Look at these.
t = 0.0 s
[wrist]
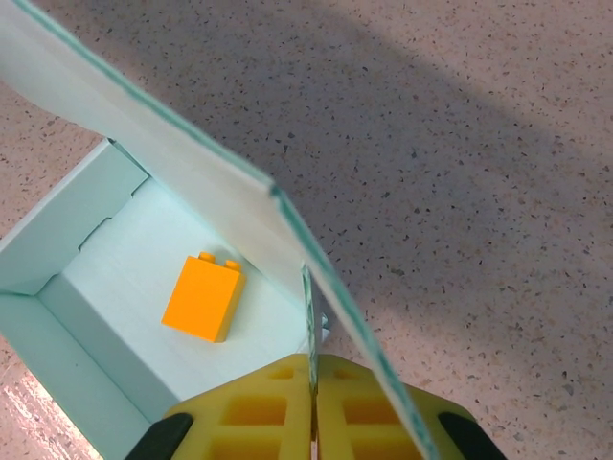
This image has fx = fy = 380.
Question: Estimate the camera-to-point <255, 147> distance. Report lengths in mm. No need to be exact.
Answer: 242 mm

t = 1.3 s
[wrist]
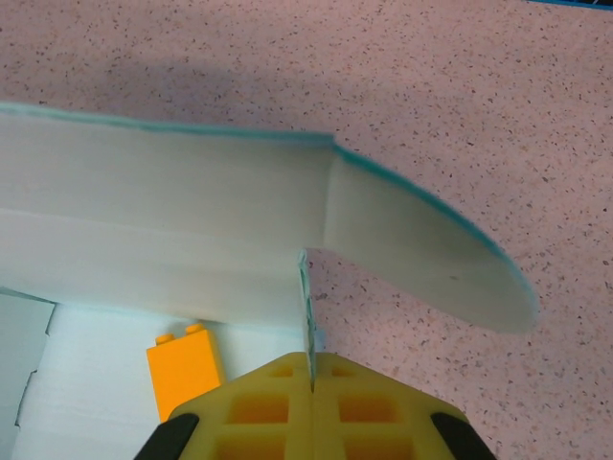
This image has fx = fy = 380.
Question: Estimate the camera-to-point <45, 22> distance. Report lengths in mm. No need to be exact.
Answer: 289 mm

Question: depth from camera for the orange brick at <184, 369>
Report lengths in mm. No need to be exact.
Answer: 182 mm

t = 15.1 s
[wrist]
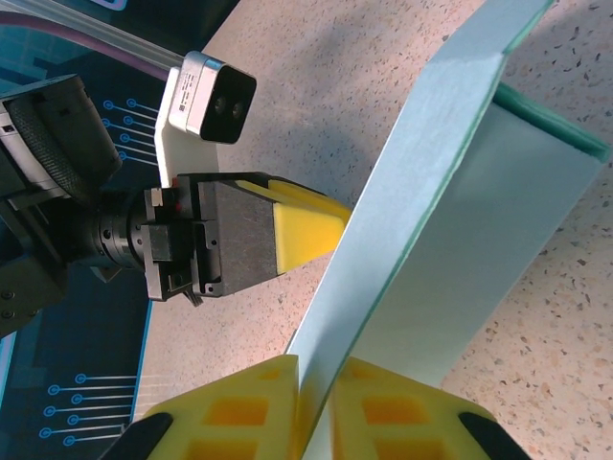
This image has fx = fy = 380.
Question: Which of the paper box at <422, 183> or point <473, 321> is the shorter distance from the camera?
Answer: The paper box at <422, 183>

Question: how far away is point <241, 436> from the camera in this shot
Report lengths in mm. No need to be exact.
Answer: 58 mm

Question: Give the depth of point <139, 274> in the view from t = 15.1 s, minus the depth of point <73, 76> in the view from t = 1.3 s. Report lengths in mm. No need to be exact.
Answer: 480 mm

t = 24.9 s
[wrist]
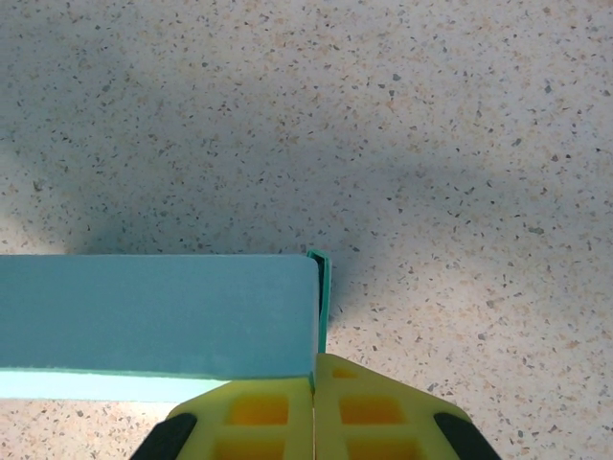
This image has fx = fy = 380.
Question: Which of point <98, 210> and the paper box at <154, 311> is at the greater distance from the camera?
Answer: Point <98, 210>

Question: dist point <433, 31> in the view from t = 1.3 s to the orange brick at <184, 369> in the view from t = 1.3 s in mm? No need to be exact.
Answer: 316 mm

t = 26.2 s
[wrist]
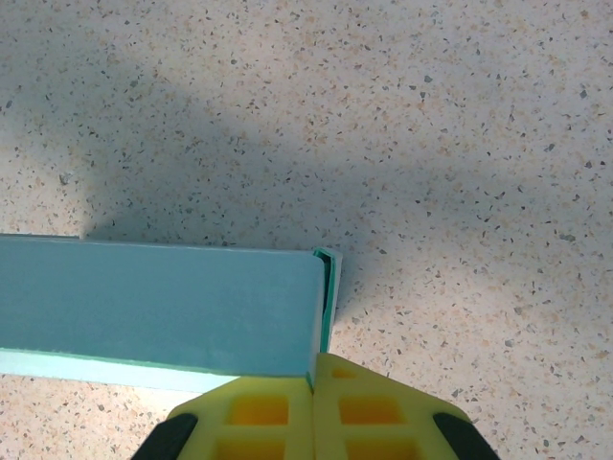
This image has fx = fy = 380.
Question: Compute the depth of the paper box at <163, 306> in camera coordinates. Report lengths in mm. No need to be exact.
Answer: 85 mm

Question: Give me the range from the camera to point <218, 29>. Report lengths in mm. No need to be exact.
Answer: 219 mm

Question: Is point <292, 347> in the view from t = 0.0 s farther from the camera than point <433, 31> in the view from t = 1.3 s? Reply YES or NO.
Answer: NO

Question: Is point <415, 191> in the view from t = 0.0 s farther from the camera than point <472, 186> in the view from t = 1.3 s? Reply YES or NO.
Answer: NO

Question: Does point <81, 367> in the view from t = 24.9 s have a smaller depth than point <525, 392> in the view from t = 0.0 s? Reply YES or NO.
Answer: YES

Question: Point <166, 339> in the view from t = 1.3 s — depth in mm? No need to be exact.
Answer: 191 mm

